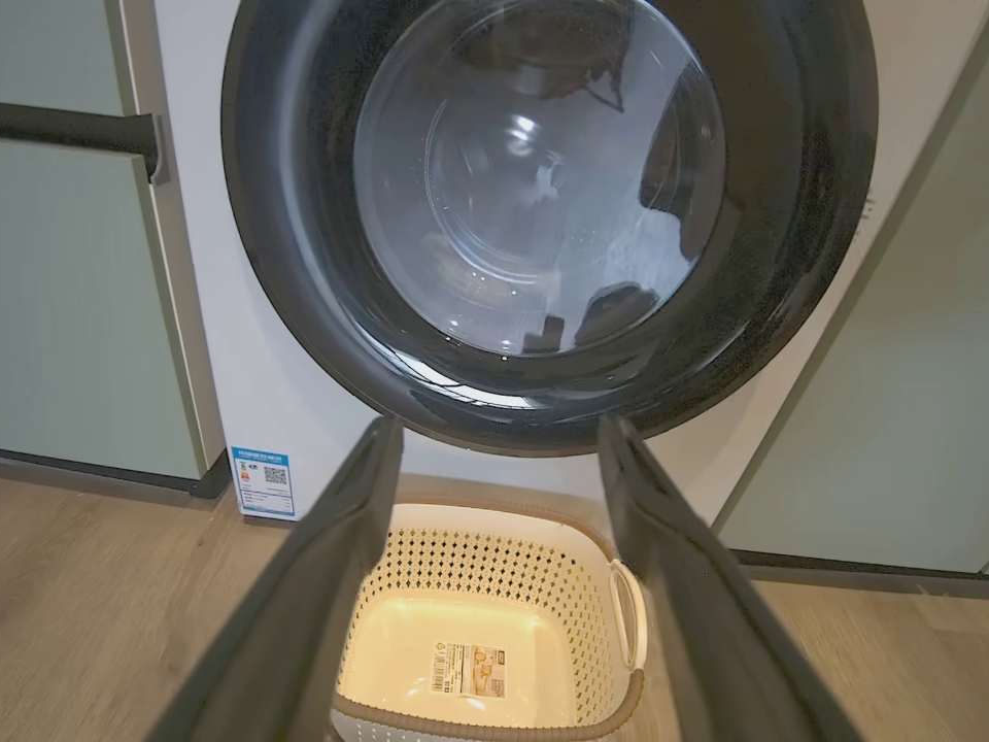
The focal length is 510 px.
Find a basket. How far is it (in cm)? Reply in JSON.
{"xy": [491, 652], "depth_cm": 56.1}
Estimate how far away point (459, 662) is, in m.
0.546
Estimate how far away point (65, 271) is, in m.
0.460
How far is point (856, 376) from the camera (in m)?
0.488
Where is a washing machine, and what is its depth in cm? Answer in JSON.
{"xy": [533, 214], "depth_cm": 43.1}
